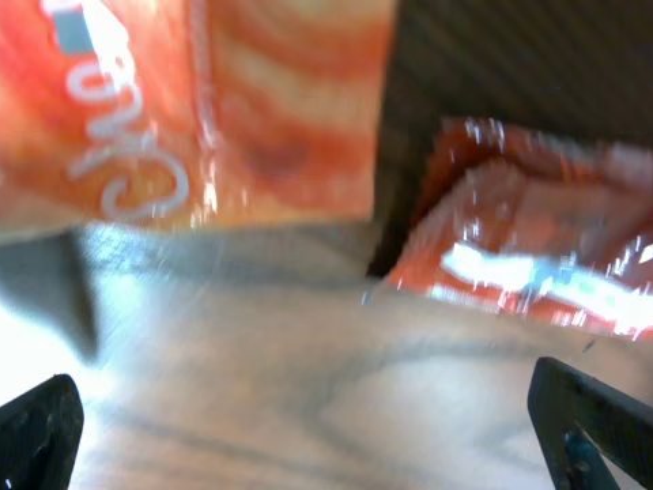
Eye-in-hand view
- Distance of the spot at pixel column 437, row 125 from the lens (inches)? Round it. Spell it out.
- Four inches
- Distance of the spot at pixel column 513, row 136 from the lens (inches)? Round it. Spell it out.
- Four inches
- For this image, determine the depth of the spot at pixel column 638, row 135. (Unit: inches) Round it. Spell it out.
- Four inches
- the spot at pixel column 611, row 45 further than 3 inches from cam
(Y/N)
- Y
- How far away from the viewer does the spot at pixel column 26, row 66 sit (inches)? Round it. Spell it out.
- Two inches
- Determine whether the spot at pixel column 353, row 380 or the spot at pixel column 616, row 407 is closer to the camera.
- The spot at pixel column 616, row 407
